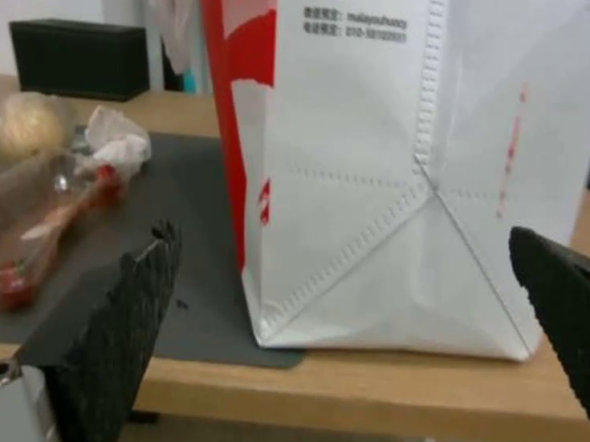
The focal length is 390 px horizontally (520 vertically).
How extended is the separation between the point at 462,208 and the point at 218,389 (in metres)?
0.17

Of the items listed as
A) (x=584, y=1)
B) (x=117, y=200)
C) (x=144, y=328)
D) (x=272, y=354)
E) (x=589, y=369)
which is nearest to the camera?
(x=589, y=369)

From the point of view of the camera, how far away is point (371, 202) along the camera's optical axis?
0.24 m

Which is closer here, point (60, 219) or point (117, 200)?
point (60, 219)

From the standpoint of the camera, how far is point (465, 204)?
23.3cm

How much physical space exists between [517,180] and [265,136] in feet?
0.51

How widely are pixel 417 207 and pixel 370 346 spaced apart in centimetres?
7.9

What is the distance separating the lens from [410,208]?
0.24m

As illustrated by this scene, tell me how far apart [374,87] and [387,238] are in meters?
0.07

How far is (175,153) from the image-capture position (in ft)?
1.85

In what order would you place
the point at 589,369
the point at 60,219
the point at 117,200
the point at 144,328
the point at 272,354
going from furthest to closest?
the point at 117,200 → the point at 60,219 → the point at 272,354 → the point at 144,328 → the point at 589,369

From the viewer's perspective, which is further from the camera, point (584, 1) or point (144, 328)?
point (584, 1)

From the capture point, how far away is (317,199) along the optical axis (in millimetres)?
244

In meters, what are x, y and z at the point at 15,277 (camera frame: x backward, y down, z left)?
(-0.279, 0.029, 0.194)

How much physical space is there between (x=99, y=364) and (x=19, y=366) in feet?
0.05

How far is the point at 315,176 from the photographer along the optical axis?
24.2 cm

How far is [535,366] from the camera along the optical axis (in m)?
0.27

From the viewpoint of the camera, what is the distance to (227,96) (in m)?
0.27

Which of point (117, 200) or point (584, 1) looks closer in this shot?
point (584, 1)

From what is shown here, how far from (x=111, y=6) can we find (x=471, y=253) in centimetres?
90.2

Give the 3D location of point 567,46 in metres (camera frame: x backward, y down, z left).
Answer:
(-0.212, -0.074, -0.153)

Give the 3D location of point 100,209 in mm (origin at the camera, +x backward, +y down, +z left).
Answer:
(-416, -8, 201)

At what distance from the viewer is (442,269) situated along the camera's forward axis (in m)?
0.24
